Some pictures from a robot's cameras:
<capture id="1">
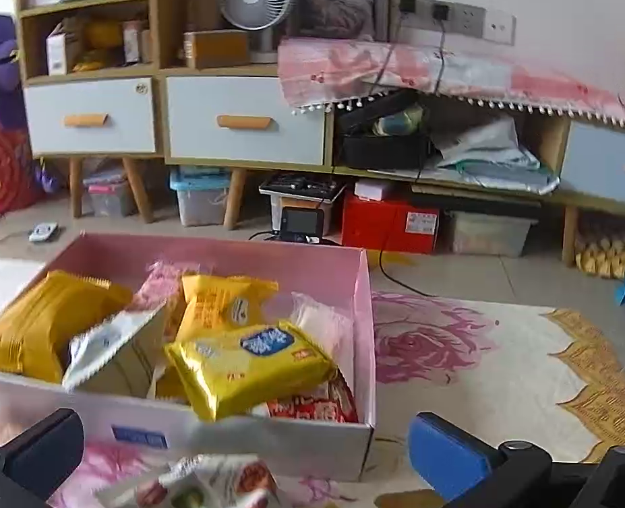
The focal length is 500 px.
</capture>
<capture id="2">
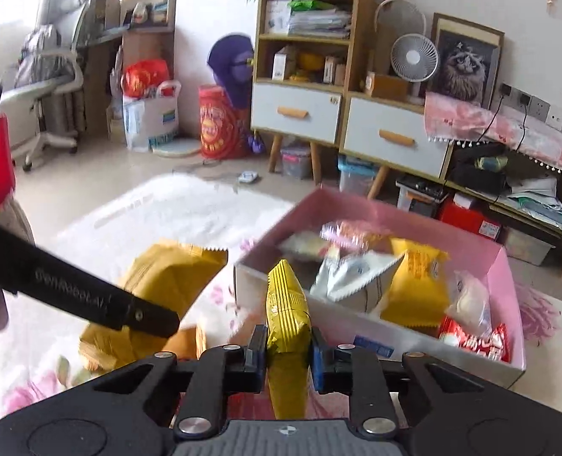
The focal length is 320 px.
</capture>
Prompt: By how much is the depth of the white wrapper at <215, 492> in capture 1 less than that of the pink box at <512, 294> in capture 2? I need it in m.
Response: 0.050m.

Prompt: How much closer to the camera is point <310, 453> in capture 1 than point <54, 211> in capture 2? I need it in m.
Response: 0.828m.

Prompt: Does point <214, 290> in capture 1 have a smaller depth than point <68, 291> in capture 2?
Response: Nope.

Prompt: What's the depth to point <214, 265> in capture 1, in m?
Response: Around 0.423m.

